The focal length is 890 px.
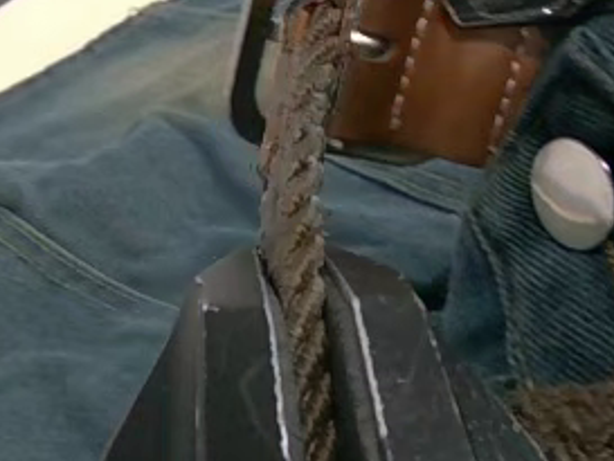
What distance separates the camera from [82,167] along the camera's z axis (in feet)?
1.033

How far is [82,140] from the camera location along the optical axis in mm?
358

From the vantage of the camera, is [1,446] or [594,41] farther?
[1,446]

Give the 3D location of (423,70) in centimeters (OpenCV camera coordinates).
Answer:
(1.9, -2.7, 14.8)

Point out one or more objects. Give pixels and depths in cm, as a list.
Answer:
- pale button (572, 192): 13.6 cm
- braided belt (295, 169): 8.7 cm

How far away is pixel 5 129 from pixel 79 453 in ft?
0.738

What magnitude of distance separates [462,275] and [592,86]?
0.043 meters

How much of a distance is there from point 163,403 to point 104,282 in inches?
8.19

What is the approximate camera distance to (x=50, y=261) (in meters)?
0.284

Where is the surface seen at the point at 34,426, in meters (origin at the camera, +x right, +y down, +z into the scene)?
(-0.072, 0.052, 0.226)

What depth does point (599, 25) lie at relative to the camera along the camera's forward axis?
13.6 cm

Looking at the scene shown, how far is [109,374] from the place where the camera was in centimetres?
23.4

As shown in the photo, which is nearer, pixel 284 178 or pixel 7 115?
pixel 284 178

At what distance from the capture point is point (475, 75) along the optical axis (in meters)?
0.149

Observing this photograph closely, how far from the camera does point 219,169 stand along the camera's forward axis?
0.977ft

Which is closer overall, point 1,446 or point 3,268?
point 1,446

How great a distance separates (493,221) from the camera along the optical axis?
14.9cm
